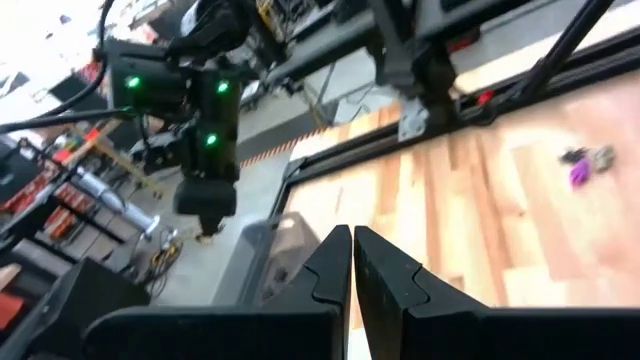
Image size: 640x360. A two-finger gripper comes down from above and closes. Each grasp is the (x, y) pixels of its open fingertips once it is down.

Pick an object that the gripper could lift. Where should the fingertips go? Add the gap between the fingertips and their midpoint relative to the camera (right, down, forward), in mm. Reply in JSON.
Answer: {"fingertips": [[575, 152], [615, 174]], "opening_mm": 54, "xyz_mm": [326, -24, 386]}

